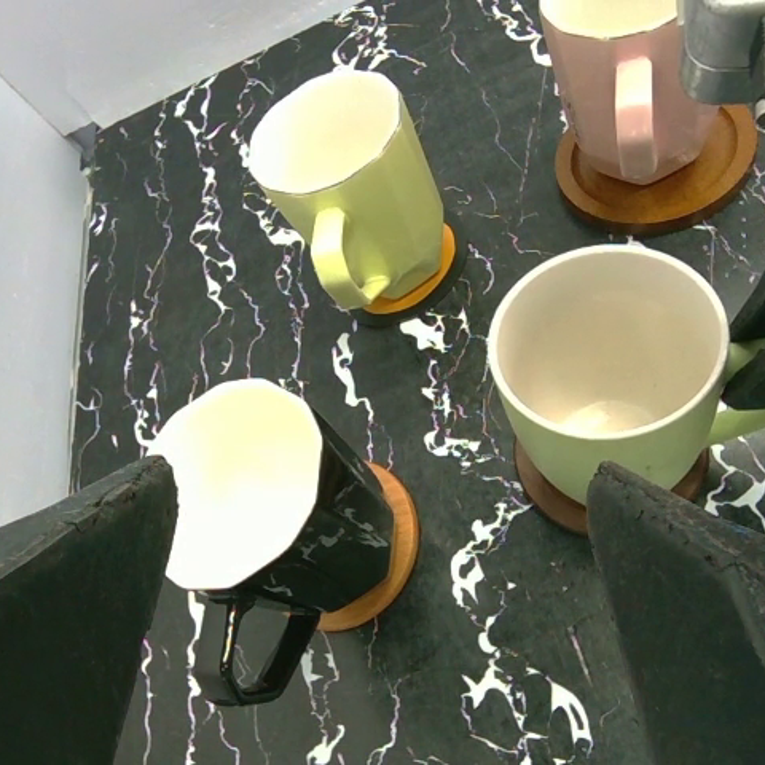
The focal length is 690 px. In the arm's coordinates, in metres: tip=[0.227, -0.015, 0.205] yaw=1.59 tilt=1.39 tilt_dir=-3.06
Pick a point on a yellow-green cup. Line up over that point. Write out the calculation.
Yellow-green cup: pixel (340, 171)
Where the gripper would land: (534, 623)
Offset right in the image: about -0.056 m
Offset up in the image: about 0.197 m
Image right, in the arm's axes = (cos(yaw), sin(yaw)) = (cos(1.59), sin(1.59)) = (-0.019, 1.000)
Image up, in the arm's axes = (-sin(yaw), cos(yaw)) = (-1.000, -0.019)
Move = offset right * image right + offset up * image up = -0.056 * (-0.019, 1.000) + 0.197 * (-1.000, -0.019) = (-0.196, -0.060) m
Goal = tip + move = (0.227, -0.015) + (-0.196, -0.060) = (0.031, -0.075) m
Distance to move = sqrt((-0.196)^2 + (-0.060)^2) = 0.205 m
Already lined up (within 0.02 m)? 0.205 >= 0.02, so no
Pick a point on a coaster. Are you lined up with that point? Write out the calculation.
Coaster: pixel (659, 207)
Where the gripper would land: (534, 623)
Offset right in the image: about 0.091 m
Offset up in the image: about 0.210 m
Image right, in the arm's axes = (cos(yaw), sin(yaw)) = (cos(1.59), sin(1.59)) = (-0.019, 1.000)
Image up, in the arm's axes = (-sin(yaw), cos(yaw)) = (-1.000, -0.019)
Move = offset right * image right + offset up * image up = 0.091 * (-0.019, 1.000) + 0.210 * (-1.000, -0.019) = (-0.212, 0.087) m
Goal = tip + move = (0.227, -0.015) + (-0.212, 0.087) = (0.015, 0.072) m
Distance to move = sqrt((-0.212)^2 + 0.087^2) = 0.229 m
Lined up (within 0.02 m)? 0.229 >= 0.02, so no
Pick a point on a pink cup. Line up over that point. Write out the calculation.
Pink cup: pixel (639, 123)
Where the gripper would land: (534, 623)
Offset right in the image: about 0.080 m
Offset up in the image: about 0.181 m
Image right, in the arm's axes = (cos(yaw), sin(yaw)) = (cos(1.59), sin(1.59)) = (-0.019, 1.000)
Image up, in the arm's axes = (-sin(yaw), cos(yaw)) = (-1.000, -0.019)
Move = offset right * image right + offset up * image up = 0.080 * (-0.019, 1.000) + 0.181 * (-1.000, -0.019) = (-0.183, 0.077) m
Goal = tip + move = (0.227, -0.015) + (-0.183, 0.077) = (0.044, 0.062) m
Distance to move = sqrt((-0.183)^2 + 0.077^2) = 0.199 m
Already lined up (within 0.02 m)? 0.199 >= 0.02, so no
